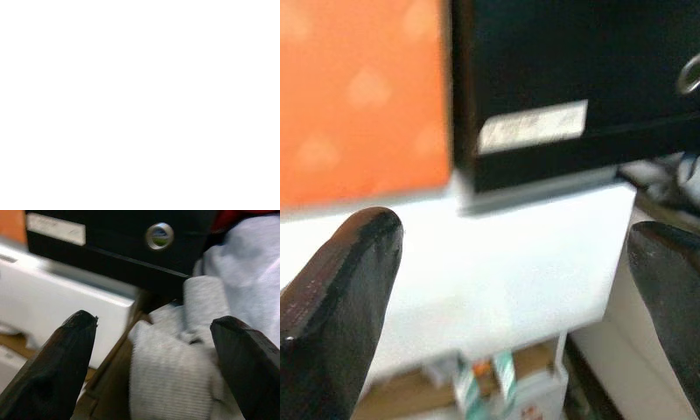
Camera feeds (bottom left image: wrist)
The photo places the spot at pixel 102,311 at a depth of 0.252 m.
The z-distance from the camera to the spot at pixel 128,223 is 0.170 m.
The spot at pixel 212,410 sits 0.087 m from the camera.
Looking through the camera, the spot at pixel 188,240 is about 0.162 m away.
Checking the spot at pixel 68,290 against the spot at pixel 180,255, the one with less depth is the spot at pixel 180,255.
